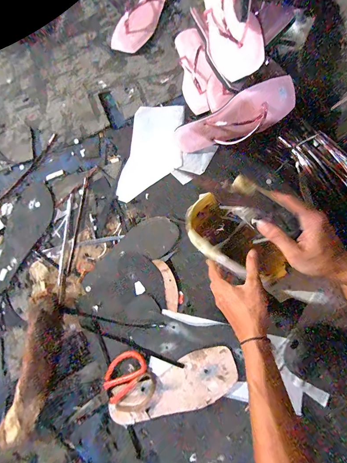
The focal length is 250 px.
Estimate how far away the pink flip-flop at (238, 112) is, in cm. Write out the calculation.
Edge pixels: (178, 146), (294, 88)
Actual span: about 26.8 cm
Span in pixels = sqrt((294 - 178)^2 + (146 - 88)^2) = 130 px
Distance from the camera = focal length * actual span / span in pixels = 250 * 26.8 / 130 = 51.5 cm
